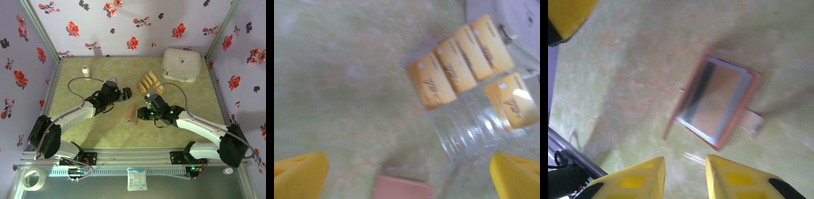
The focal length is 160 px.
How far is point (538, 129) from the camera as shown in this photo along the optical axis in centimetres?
46.9

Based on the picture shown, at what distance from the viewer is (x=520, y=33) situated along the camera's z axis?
34.5 centimetres

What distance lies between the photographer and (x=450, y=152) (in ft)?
0.942

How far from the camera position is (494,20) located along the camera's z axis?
0.342 m

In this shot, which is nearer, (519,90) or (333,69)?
(333,69)

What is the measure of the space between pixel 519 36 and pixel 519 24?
41 millimetres

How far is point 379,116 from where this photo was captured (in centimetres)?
24.1

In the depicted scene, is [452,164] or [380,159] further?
[452,164]

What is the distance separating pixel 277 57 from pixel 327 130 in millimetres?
107

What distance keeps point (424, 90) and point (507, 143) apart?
0.260m

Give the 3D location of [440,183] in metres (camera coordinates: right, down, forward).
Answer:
(0.055, 0.135, 0.262)

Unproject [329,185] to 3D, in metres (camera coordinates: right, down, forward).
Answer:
(-0.090, 0.100, 0.187)

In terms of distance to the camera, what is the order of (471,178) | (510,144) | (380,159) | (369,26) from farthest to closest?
(510,144)
(471,178)
(369,26)
(380,159)

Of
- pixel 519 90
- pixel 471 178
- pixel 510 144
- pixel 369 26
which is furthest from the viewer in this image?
pixel 510 144

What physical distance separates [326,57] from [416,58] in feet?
0.455

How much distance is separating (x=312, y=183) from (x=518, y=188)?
96 mm

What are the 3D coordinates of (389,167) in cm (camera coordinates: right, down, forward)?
(-2.5, 9.6, 22.7)

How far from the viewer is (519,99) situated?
0.828 feet

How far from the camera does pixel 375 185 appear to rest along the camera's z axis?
213 millimetres

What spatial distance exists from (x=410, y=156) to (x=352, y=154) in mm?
87

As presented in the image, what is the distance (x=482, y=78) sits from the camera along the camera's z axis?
10.18 inches

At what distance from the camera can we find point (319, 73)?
0.215 meters

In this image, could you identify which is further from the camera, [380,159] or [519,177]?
[380,159]
